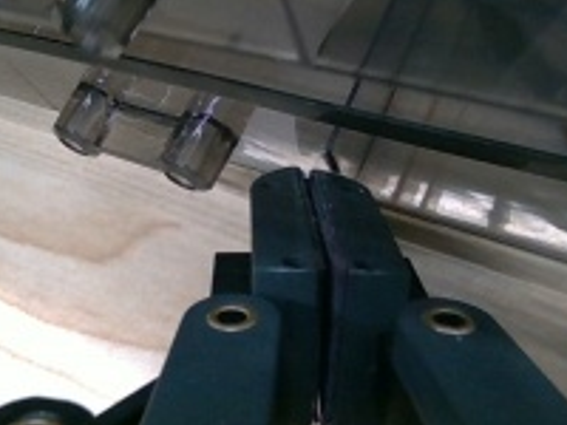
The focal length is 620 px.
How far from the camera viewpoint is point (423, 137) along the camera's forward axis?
0.242 ft

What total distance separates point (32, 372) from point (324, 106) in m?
0.083

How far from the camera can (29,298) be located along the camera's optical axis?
12.7 cm

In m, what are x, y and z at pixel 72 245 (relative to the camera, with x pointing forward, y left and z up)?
(0.130, 0.045, -0.007)

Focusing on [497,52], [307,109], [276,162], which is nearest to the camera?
[497,52]

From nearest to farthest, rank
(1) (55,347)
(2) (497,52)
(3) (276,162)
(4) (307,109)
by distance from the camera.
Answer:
(2) (497,52)
(4) (307,109)
(3) (276,162)
(1) (55,347)

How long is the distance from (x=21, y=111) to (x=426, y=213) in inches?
4.14

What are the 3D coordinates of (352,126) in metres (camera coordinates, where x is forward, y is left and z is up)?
(0.079, -0.009, 0.011)

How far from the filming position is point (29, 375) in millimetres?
120

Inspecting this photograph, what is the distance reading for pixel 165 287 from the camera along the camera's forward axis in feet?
0.392

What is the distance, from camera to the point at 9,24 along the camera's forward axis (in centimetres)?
7.9

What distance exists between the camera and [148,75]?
0.292ft

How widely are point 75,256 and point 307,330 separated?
0.071 m

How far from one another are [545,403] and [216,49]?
0.173 feet

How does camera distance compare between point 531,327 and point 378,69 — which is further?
point 531,327

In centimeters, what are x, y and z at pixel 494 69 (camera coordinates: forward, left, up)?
(5.8, -2.0, 1.3)

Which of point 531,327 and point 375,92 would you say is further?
point 531,327

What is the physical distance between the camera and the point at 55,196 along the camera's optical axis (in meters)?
0.136

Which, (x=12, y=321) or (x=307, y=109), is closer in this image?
(x=307, y=109)

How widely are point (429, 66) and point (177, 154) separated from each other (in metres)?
0.043

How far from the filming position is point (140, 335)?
11.7 centimetres

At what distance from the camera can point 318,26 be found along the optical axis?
0.063m

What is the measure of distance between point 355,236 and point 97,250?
68 mm
